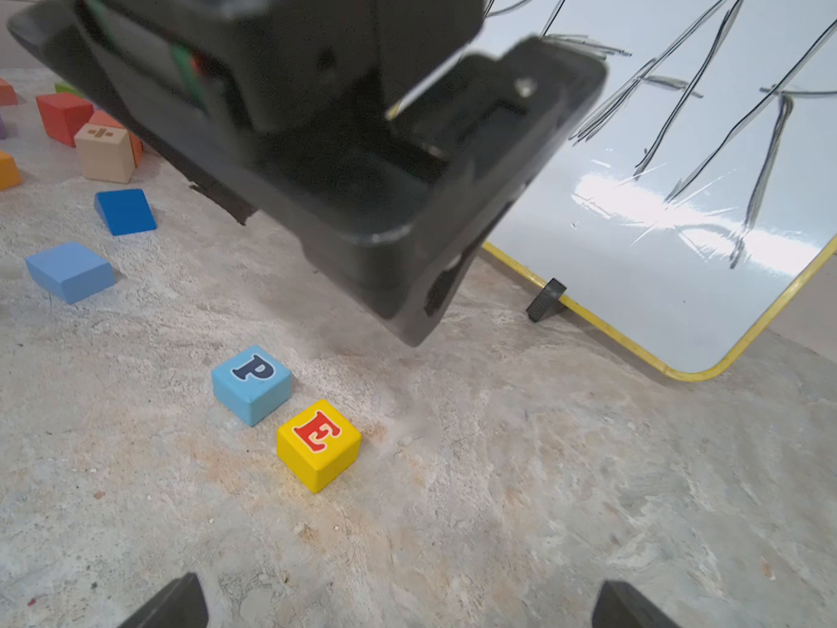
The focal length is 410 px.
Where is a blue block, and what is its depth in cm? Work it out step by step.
Position in the image: (250, 379)
Endpoints: (228, 359), (277, 408)
Size in the image = √((277 - 228)² + (408 - 359)²) = 69 px
Physical size ≈ 3.4 cm
Depth = focal length × physical size / size in the image = 410 × 3.4 / 69 = 20.2 cm
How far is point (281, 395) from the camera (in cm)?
22.0
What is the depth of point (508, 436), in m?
0.245
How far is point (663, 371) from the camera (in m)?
0.292
